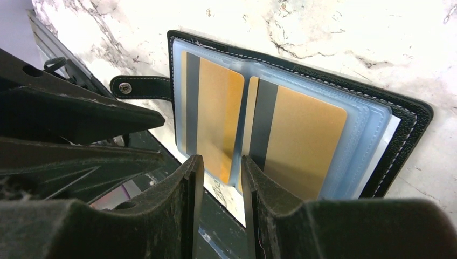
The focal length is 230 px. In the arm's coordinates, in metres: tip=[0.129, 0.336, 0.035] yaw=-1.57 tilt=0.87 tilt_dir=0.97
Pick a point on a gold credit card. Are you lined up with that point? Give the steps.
Gold credit card: at (212, 86)
Where the gripper would land, going straight down: (233, 154)
Offset right in the image ≈ -0.017 m
Offset up in the image ≈ 0.043 m
Image right, in the arm's axes = (cos(yaw), sin(yaw)) = (cos(-1.57), sin(-1.57)) = (0.001, -1.000)
Image up, in the arm's axes = (-sin(yaw), cos(yaw)) = (1.000, 0.001)
Move = offset right * image right + offset up * image up = -0.017 * (0.001, -1.000) + 0.043 * (1.000, 0.001) = (0.043, 0.017) m
New position = tip + move = (0.129, 0.336) + (0.043, 0.017) = (0.172, 0.353) m
Distance to move = sqrt(0.043^2 + 0.017^2) = 0.046 m
Lined up (within 0.02 m)? 0.046 >= 0.02, so no
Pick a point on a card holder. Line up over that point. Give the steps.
Card holder: at (387, 118)
Where the gripper would land, going straight down: (233, 154)
Offset right in the image ≈ 0.079 m
Offset up in the image ≈ 0.045 m
Image right, in the arm's axes = (cos(yaw), sin(yaw)) = (cos(-1.57), sin(-1.57)) = (0.001, -1.000)
Image up, in the arm's axes = (-sin(yaw), cos(yaw)) = (1.000, 0.001)
Move = offset right * image right + offset up * image up = 0.079 * (0.001, -1.000) + 0.045 * (1.000, 0.001) = (0.045, -0.079) m
New position = tip + move = (0.129, 0.336) + (0.045, -0.079) = (0.174, 0.257) m
Distance to move = sqrt(0.045^2 + (-0.079)^2) = 0.091 m
Lined up before the move (within 0.02 m)? 0.091 >= 0.02, so no
